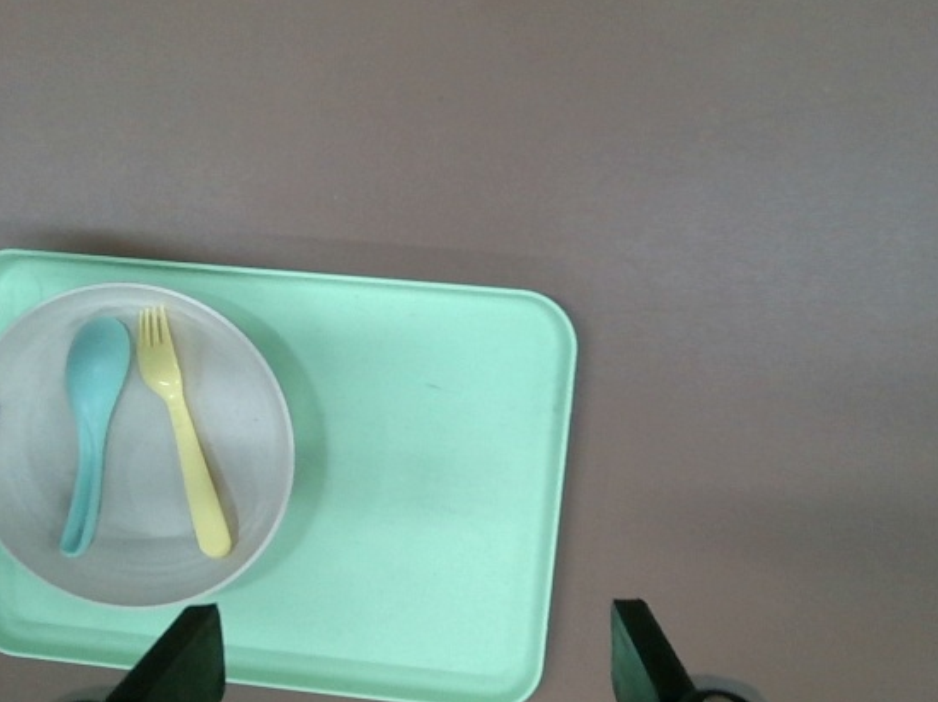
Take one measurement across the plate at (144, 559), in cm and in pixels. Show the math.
Actual size ≈ 19.6 cm
Edge pixels: (127, 283), (127, 605)
Apparent size = 605 - 283 = 322 px
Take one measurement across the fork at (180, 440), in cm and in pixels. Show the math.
Actual size ≈ 15.6 cm
Edge pixels: (143, 309), (215, 558)
Apparent size = sqrt((215 - 143)^2 + (558 - 309)^2) = 259 px
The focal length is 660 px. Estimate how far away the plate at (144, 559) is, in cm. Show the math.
Distance = focal length * actual size / apparent size = 660 * 19.6 / 322 = 40.2 cm
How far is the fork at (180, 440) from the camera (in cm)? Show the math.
Distance = focal length * actual size / apparent size = 660 * 15.6 / 259 = 39.8 cm
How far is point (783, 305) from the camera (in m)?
0.381
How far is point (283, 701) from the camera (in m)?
0.435
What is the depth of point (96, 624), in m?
0.434
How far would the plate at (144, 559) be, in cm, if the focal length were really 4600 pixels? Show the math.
Distance = focal length * actual size / apparent size = 4600 * 19.6 / 322 = 280.0 cm
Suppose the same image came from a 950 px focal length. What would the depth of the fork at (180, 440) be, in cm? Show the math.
Distance = focal length * actual size / apparent size = 950 * 15.6 / 259 = 57.2 cm
